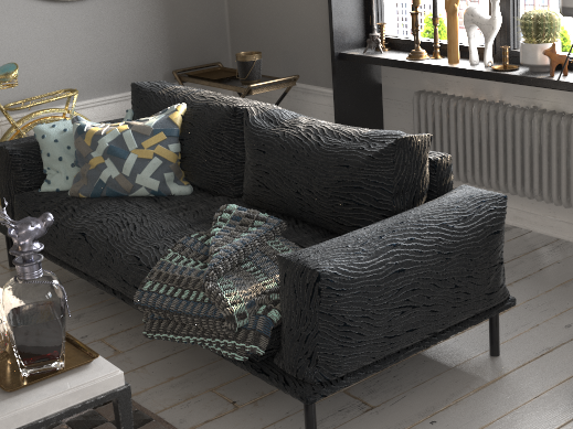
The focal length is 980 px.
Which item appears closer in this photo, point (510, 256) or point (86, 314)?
point (86, 314)

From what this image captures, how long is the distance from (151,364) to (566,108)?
6.87 ft

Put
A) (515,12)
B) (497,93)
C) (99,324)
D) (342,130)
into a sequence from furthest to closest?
(497,93) > (515,12) > (99,324) > (342,130)

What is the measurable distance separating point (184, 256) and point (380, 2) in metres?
2.14

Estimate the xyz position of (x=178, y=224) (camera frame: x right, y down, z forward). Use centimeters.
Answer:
(-41, 4, 370)

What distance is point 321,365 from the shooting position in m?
2.87

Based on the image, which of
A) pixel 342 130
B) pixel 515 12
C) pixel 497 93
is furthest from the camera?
pixel 497 93

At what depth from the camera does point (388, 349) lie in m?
2.96

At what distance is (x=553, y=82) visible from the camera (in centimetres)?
391

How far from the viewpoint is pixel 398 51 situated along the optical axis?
4.82 meters

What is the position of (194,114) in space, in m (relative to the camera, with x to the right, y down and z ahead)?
(-0.38, -0.42, 4.07)

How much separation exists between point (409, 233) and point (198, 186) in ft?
4.57

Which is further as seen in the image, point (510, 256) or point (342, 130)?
point (510, 256)

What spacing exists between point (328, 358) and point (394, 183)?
71cm

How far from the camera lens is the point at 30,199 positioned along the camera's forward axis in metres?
4.23

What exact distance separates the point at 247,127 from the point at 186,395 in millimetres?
1050

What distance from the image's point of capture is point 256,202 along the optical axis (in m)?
3.77

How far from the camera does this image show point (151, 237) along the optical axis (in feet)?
11.9

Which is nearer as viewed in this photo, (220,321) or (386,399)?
(220,321)

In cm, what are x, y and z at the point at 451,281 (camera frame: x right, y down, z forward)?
(51, 21, 305)

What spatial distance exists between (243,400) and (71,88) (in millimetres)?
2274

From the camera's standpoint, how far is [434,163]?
132 inches

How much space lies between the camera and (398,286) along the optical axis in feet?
9.51
